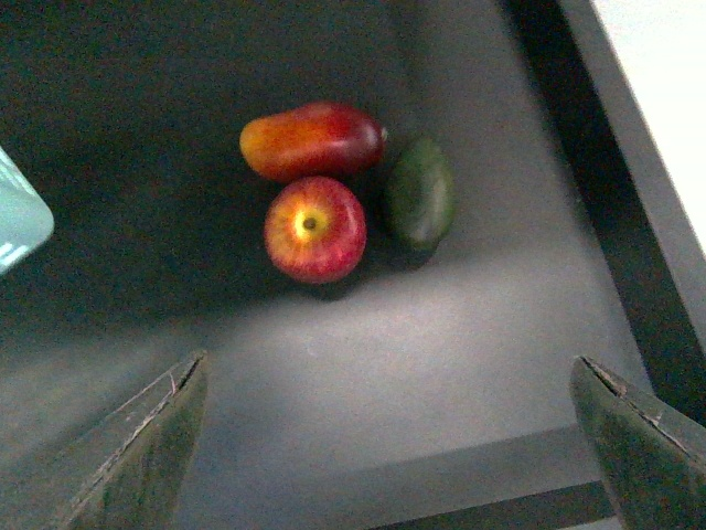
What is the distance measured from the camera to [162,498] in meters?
0.080

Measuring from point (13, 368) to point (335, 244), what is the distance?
29.3 centimetres

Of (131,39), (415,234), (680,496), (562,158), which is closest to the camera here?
(680,496)

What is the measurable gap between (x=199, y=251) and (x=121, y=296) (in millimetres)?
76

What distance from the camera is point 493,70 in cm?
41.4

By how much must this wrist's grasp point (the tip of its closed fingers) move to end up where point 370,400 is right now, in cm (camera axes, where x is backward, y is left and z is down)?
(-24.1, -0.5, 7.9)

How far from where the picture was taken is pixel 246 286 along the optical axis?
14.46 inches

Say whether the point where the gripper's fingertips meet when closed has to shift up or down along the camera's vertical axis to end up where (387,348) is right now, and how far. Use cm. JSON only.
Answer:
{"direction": "down", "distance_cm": 4.0}

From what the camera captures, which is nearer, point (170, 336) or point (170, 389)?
point (170, 389)

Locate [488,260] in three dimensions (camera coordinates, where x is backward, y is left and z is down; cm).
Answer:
(-36.5, -11.2, -0.9)

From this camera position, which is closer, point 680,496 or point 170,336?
point 680,496

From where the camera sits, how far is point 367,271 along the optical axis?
366 millimetres

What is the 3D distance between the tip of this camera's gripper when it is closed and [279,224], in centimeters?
23.2

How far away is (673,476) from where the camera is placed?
71mm

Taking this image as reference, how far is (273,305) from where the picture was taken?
36.3 centimetres

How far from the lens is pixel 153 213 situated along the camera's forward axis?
389 millimetres

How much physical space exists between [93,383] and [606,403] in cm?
38.3

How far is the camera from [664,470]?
0.072 metres

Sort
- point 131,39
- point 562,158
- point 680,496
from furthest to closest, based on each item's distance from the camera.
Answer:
point 131,39
point 562,158
point 680,496

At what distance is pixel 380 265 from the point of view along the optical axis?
0.366 m

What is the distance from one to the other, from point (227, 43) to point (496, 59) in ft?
0.870

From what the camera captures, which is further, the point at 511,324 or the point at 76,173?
the point at 76,173

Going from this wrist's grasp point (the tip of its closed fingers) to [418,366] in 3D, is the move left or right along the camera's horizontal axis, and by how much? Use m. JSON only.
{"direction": "right", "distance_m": 0.044}

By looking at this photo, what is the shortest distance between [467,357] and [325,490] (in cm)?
14.8

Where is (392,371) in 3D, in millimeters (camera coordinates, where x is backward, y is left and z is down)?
(-347, -31, 80)

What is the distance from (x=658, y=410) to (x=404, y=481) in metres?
0.281

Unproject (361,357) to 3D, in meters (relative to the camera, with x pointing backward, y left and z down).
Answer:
(-0.350, -0.006, 0.069)
